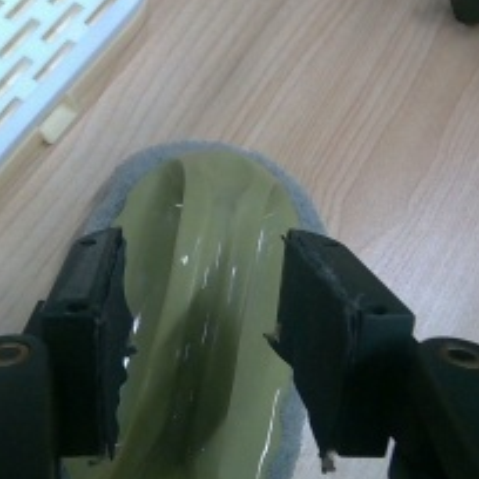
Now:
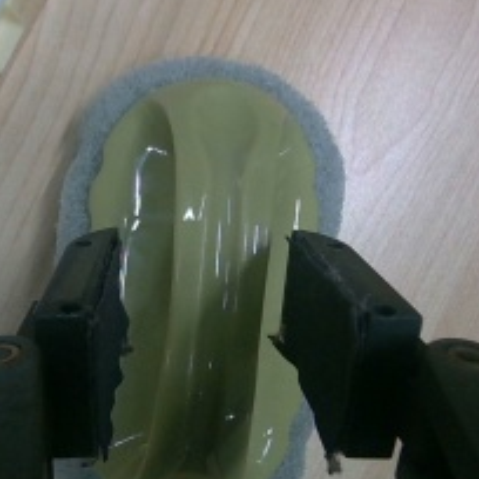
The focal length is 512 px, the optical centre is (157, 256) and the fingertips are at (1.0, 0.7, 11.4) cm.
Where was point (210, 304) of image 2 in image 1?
[191, 335]
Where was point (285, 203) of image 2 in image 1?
[268, 254]
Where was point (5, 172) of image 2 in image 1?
[39, 219]
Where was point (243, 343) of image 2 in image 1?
[221, 367]
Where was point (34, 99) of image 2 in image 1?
[74, 167]
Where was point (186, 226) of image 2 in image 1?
[181, 269]
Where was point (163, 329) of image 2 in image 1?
[148, 354]
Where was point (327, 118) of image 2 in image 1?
[317, 212]
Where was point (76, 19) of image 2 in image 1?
[119, 114]
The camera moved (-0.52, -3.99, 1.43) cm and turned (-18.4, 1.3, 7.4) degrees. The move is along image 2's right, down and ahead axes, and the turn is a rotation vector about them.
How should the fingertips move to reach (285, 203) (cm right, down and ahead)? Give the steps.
Same point in image 1: (268, 254)
Lens distortion: small
With the camera's turn undone = (268, 254) rotated by (18.4, -1.3, -7.4) degrees = (250, 70)
Disparity in y = 70 - 203 = -133 px
Pixels from centre = 70 - 256 = -186 px
Depth = (focal length * move down - pixels from centre * move ahead) / disparity = (512 * (-3.99) - (-186) * 1.43) / (-133) = (-2042.88 - (-265.98)) / (-133) = -1776.9 / (-133) = 13.4 cm
Right of the camera = (x - centre x) * depth / focal length = (285 - 157) * 13.4 / 512 = 3.4 cm
Down from the camera = (y - centre y) * depth / focal length = (203 - 256) * 13.4 / 512 = -1.4 cm
From the fingertips = (right, down, depth) - fingertips = (3.4, -1.4, 13.4) - (1.0, 0.7, 11.4) = (2.4, -2.1, 2.0) cm
Between the fingers? no
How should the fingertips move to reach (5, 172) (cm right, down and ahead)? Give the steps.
Same point in image 1: (39, 219)
Lens distortion: small
With the camera's turn undone = (39, 219) rotated by (18.4, -1.3, -7.4) degrees = (2, 62)
Disparity in y = 62 - 172 = -110 px
Pixels from centre = 62 - 256 = -194 px
Depth = (focal length * move down - pixels from centre * move ahead) / disparity = (512 * (-3.99) - (-194) * 1.43) / (-110) = (-2042.88 - (-277.42)) / (-110) = -1765.46 / (-110) = 16.0 cm
Right of the camera = (x - centre x) * depth / focal length = (5 - 157) * 16.0 / 512 = -4.8 cm
Down from the camera = (y - centre y) * depth / focal length = (172 - 256) * 16.0 / 512 = -2.6 cm
From the fingertips = (right, down, depth) - fingertips = (-4.8, -2.6, 16.0) - (1.0, 0.7, 11.4) = (-5.8, -3.3, 4.6) cm
Between the fingers? no
